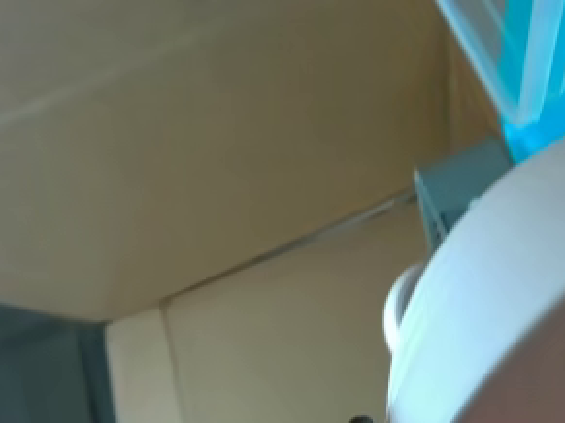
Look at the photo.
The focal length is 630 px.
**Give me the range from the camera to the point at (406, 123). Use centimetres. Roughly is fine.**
94 centimetres

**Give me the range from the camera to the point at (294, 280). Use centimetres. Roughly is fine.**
116 centimetres

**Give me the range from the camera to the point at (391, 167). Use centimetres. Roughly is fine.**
104 centimetres

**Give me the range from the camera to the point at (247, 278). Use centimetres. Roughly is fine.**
117 centimetres

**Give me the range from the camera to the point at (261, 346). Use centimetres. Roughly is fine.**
113 centimetres

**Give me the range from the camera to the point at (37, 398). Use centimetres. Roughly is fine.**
305 centimetres

